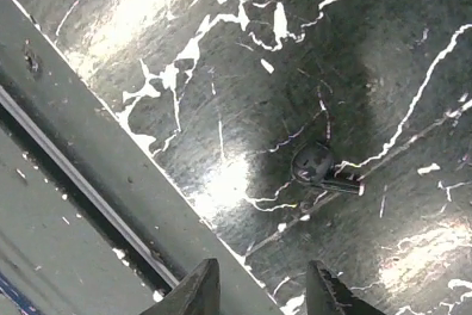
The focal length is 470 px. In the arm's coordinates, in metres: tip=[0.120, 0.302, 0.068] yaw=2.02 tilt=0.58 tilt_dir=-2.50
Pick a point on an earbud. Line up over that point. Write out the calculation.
Earbud: pixel (322, 168)
Where the gripper would land: (277, 212)
Error right in the image ≈ 0.019 m
Error up in the image ≈ 0.022 m
Image right, in the arm's axes = (cos(yaw), sin(yaw)) = (cos(2.02), sin(2.02)) = (-0.434, 0.901)
Image up, in the arm's axes = (-sin(yaw), cos(yaw)) = (-0.901, -0.434)
Move = error right × image right + error up × image up = 0.019 × (-0.434, 0.901) + 0.022 × (-0.901, -0.434) = (-0.028, 0.008) m
New position = tip + move = (0.120, 0.302) + (-0.028, 0.008) = (0.092, 0.310) m
Distance to move = √((-0.028)² + 0.008²) = 0.029 m
Already lined up (within 0.02 m)? 0.029 ≥ 0.02, so no
